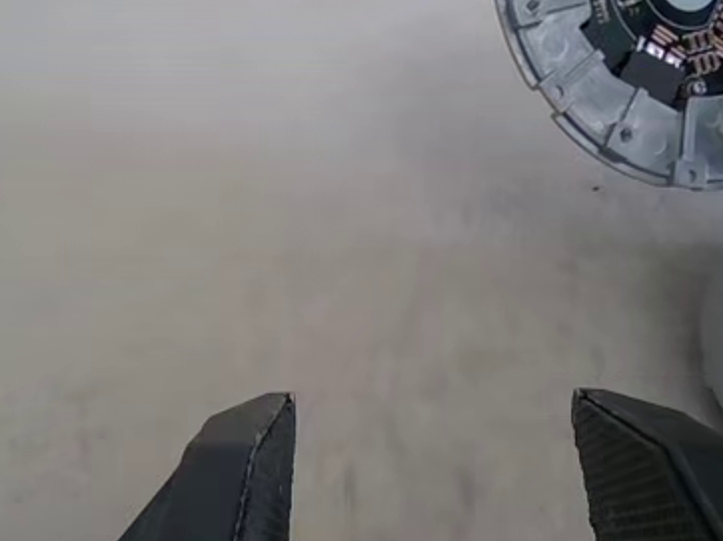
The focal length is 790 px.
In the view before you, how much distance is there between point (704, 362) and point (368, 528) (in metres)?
0.08

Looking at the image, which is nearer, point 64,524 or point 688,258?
point 64,524

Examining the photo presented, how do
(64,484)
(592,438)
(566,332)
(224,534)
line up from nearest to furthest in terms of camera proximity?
1. (224,534)
2. (592,438)
3. (64,484)
4. (566,332)

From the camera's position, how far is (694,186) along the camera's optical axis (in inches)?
6.27

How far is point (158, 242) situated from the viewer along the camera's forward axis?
0.18m

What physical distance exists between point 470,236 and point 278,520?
10.3 centimetres

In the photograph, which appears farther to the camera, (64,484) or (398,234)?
(398,234)

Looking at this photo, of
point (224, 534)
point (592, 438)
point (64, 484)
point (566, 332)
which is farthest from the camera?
point (566, 332)

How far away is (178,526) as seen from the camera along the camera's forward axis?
68mm

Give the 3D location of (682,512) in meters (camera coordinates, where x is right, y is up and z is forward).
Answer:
(0.030, -0.022, 0.070)

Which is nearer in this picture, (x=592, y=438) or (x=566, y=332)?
(x=592, y=438)

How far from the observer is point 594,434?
106mm

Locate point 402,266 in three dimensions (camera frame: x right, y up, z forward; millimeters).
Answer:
(9, 1, 178)

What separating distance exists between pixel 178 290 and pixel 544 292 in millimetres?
80

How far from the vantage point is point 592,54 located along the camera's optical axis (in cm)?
15.5

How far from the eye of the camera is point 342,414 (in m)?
0.15

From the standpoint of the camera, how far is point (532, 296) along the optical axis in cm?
17.3

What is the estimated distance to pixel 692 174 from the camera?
0.16 metres

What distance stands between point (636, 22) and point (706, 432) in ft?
0.35

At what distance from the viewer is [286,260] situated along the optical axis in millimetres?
177

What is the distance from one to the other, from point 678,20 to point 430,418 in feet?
0.31

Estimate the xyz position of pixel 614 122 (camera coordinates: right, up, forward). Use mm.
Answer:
(49, 28, 155)
